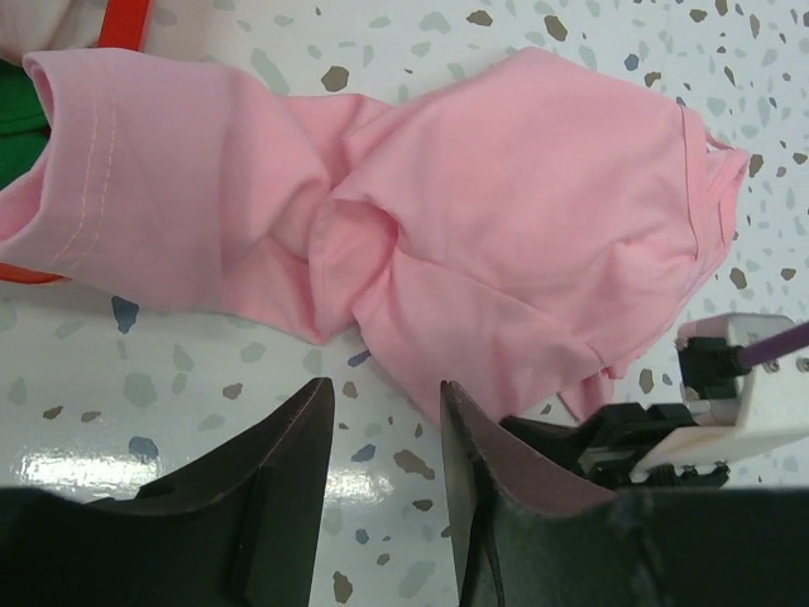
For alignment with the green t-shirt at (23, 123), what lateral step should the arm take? left: 0.169m
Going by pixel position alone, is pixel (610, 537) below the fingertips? yes
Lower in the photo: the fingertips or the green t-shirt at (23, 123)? the fingertips
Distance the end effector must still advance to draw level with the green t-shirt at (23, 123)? 0.132m
